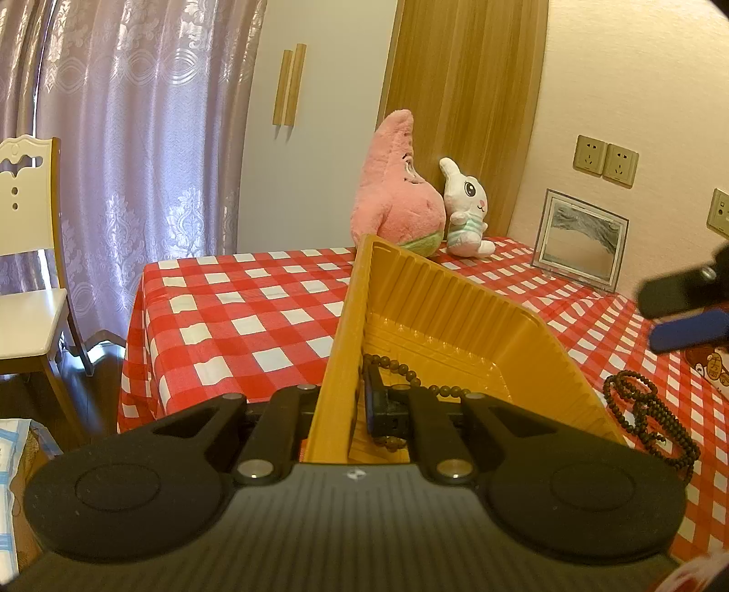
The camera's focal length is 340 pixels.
please estimate depth for the surface at column 156, row 381
No need to be exact. Don't use digits.
=> twenty-five centimetres
Where along the depth axis is the surface at column 463, row 196, counting from the camera? No need to be exact. Don't use digits.
=> fifty-nine centimetres
how far away is the surface at column 515, row 415 from the camera in this shot
No need to be exact. Don't use digits.
=> eight centimetres
